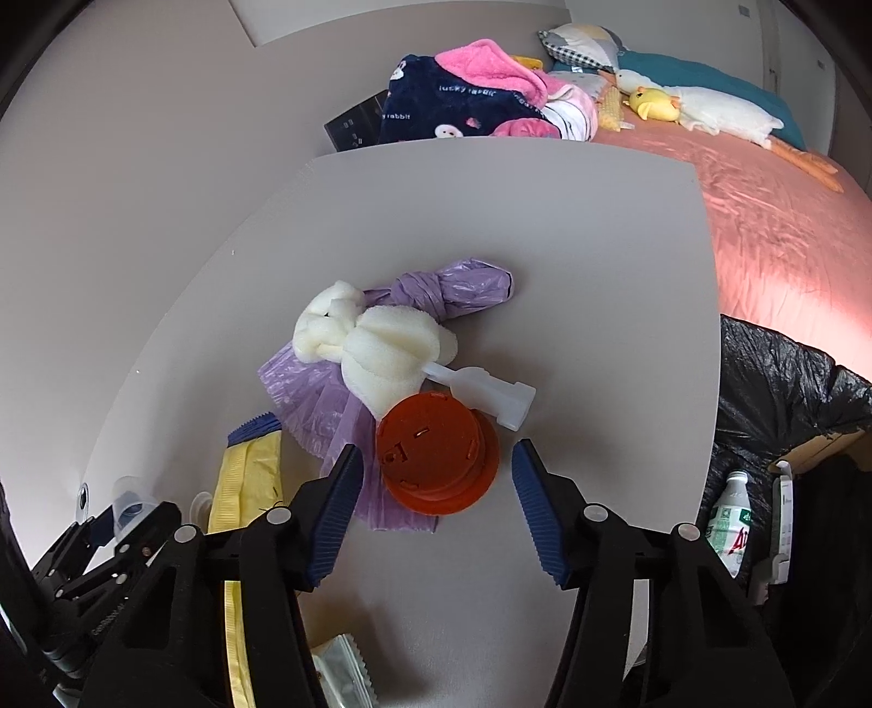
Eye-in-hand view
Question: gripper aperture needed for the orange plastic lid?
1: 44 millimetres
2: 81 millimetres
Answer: 1: 44 millimetres

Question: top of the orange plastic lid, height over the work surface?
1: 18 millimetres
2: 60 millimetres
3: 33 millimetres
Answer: 3: 33 millimetres

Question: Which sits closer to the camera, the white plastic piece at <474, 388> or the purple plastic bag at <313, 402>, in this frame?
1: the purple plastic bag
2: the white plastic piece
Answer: 2: the white plastic piece

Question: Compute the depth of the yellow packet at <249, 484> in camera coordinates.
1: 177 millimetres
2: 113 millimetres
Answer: 2: 113 millimetres

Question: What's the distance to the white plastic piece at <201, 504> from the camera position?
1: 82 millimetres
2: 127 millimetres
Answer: 2: 127 millimetres

